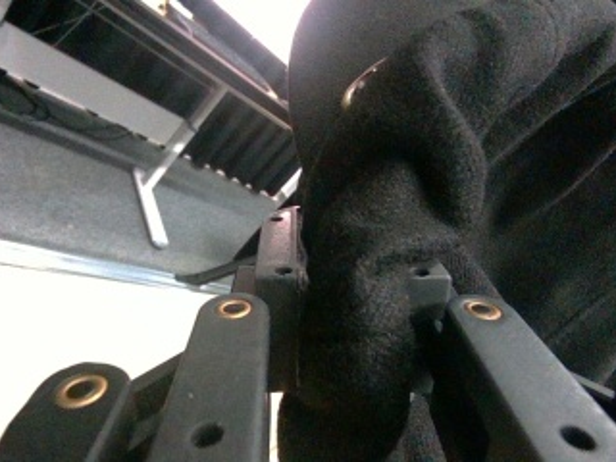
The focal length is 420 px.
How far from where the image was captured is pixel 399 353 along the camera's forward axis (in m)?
0.07

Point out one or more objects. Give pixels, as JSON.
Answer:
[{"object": "black fabric", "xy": [482, 193]}]

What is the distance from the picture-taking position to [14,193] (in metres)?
1.31

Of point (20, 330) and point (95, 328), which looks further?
point (95, 328)

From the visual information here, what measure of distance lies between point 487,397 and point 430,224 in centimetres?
3.5

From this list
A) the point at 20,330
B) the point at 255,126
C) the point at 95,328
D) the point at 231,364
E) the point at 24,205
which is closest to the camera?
the point at 231,364

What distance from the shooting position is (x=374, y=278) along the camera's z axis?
2.99 inches

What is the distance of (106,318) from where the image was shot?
473mm

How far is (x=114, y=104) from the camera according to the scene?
1.63 meters

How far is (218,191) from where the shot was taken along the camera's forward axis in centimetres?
243.4

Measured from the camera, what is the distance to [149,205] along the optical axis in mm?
1756

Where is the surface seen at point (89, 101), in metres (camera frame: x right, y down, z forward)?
(-0.847, -0.504, 1.586)

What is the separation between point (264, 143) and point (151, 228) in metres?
1.01

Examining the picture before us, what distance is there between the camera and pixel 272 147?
2484mm

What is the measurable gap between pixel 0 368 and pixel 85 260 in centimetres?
106.9

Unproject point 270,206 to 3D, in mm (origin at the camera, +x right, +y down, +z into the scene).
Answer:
(-255, -163, 2827)

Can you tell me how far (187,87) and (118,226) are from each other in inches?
27.34

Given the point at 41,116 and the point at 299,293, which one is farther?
the point at 41,116
